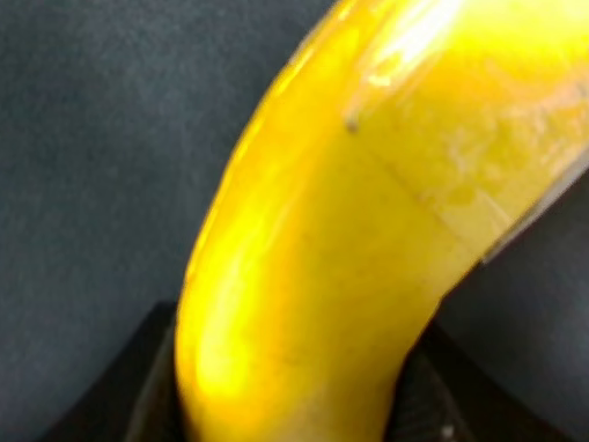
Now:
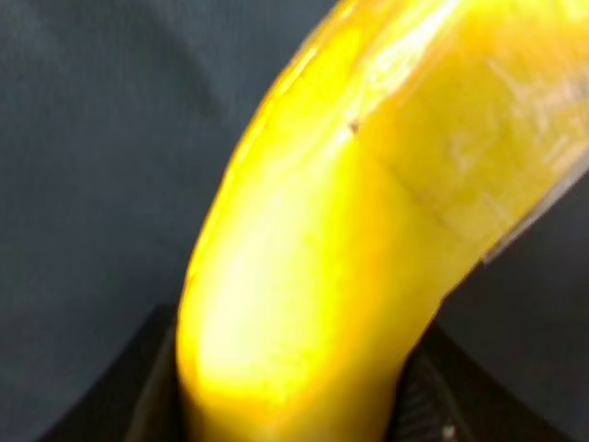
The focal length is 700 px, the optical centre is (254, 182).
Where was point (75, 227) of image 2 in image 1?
out of view
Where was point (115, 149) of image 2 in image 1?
[17, 357]
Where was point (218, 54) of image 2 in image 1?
hidden
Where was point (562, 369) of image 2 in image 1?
out of view
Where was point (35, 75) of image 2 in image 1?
out of view
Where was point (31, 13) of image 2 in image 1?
out of view
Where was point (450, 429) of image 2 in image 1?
on the gripper
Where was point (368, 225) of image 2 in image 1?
moved
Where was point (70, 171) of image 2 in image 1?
out of view
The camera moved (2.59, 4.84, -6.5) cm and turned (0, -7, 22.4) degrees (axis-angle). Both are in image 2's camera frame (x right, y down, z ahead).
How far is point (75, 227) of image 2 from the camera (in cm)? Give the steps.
Same point in image 1: out of view, so can't triangulate
Depth by eye ≈ 19.4 cm
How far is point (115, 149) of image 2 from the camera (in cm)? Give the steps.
Same point in image 1: (17, 357)
Lens distortion: small
Corrected for the turn = (17, 357) rotated by (0, 7, -22.4) degrees = (188, 411)
Parallax in y = 411 − 149 = 262 px
Pixels from centre = 411 − 182 = 229 px
Depth = (focal length × move down − pixels from centre × move ahead) / parallax = (700 × 4.84 − 229 × (-6.5)) / 262 = (3388 − (-1488.5)) / 262 = 4876.5 / 262 = 18.6 cm
